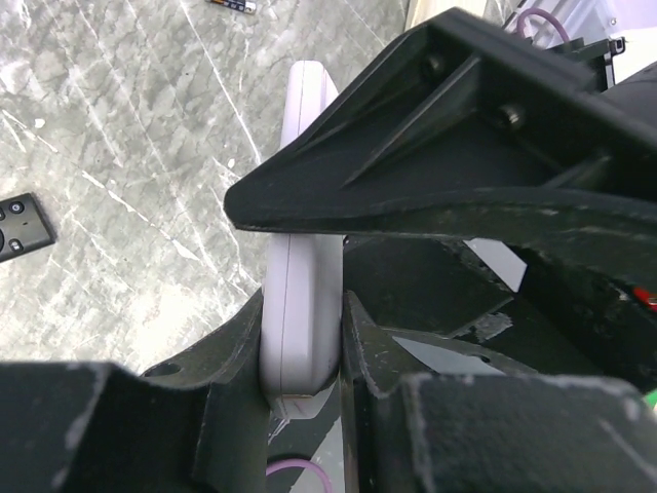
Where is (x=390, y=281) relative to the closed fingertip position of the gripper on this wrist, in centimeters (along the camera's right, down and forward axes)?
(3.2, -0.4, 1.3)

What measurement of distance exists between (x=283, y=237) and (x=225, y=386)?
0.054m

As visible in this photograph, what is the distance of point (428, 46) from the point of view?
4.44 inches

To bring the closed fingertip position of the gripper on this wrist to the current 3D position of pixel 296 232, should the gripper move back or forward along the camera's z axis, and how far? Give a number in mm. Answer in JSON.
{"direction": "back", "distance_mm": 39}

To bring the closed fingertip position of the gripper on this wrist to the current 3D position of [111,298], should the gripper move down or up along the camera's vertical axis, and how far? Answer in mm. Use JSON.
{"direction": "down", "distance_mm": 22}

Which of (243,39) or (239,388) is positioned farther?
(243,39)

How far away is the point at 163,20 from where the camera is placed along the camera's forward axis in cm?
32.1

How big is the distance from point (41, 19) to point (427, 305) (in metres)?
0.334

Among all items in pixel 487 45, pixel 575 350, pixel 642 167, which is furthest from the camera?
pixel 575 350

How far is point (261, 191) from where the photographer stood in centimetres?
11.2

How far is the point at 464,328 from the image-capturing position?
14.8 cm

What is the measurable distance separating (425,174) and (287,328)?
0.051 meters

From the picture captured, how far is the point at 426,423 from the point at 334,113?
3.83 inches

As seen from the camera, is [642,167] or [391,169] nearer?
[642,167]

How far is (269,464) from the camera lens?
39.3 centimetres

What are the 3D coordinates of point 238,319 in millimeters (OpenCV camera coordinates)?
(-24, 19, 108)

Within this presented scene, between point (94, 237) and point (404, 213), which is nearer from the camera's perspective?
point (404, 213)

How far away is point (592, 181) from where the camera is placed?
3.23 inches

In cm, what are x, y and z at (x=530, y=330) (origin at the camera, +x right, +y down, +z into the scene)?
(7.3, 2.9, 14.4)

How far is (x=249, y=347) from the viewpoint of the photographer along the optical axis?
0.091 meters

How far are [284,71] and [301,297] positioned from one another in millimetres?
323

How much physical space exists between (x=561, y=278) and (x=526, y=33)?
1.630 ft

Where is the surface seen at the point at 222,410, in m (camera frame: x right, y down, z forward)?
(-0.017, 0.026, 0.066)

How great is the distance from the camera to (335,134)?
0.383ft

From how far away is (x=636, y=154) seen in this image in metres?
0.076

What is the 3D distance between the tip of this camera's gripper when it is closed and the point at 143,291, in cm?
23.7

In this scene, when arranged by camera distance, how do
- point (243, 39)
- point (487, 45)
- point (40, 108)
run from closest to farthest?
1. point (487, 45)
2. point (40, 108)
3. point (243, 39)
